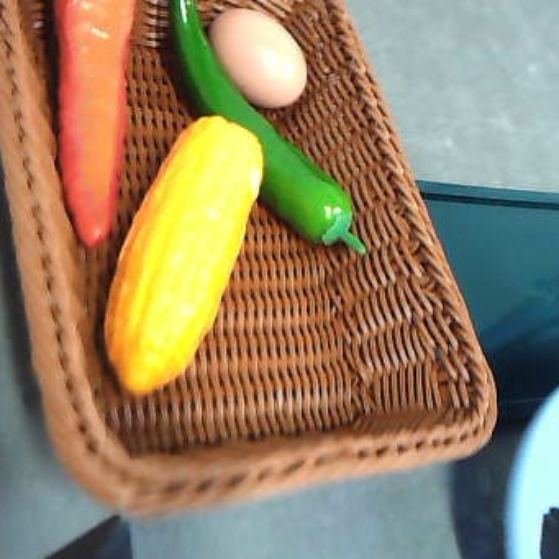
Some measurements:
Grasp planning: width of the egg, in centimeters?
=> 4.1
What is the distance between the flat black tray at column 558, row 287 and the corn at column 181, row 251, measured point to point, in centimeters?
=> 29.4
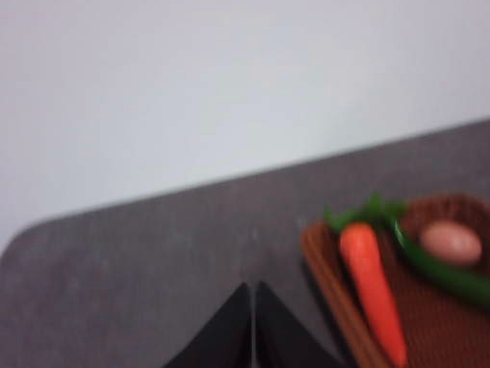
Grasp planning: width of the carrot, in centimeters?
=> 2.8
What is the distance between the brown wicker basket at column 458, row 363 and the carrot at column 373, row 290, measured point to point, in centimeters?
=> 8.4
